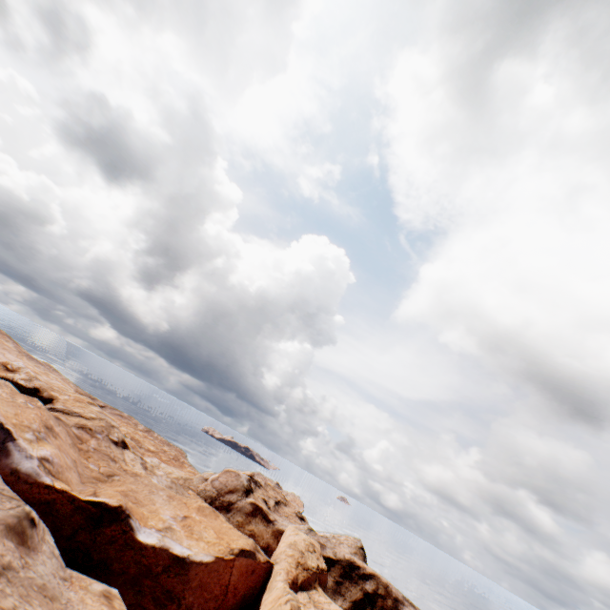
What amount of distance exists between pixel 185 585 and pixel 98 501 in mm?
8087

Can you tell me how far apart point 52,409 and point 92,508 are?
1521cm

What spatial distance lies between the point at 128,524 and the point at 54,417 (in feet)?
36.1

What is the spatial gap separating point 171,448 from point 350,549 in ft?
111

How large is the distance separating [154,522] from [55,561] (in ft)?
32.2

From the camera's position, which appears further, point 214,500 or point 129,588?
point 214,500

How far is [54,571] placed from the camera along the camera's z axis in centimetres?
1314

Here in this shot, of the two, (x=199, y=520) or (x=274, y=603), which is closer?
(x=274, y=603)

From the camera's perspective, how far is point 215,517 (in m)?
29.3

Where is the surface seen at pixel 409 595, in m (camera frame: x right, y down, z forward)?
(27.31, 75.95, 79.81)

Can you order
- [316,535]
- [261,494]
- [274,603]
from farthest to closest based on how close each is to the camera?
[261,494] → [316,535] → [274,603]

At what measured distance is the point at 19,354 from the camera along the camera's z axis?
4153 centimetres

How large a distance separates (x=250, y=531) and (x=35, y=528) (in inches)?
1237

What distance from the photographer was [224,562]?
74.2ft

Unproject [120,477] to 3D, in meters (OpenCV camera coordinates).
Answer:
(-16.18, 15.10, 26.77)

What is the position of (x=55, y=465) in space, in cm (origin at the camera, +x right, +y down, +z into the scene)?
(-1588, 1024, 1944)

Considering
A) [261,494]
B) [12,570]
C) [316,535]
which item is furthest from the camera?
[261,494]

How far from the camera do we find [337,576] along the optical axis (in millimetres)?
35656

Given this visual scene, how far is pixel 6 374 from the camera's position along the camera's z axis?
30.0m

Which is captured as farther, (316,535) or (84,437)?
(316,535)

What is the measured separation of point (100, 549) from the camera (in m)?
18.9

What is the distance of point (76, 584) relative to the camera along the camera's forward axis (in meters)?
13.5

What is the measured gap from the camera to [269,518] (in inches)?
1554
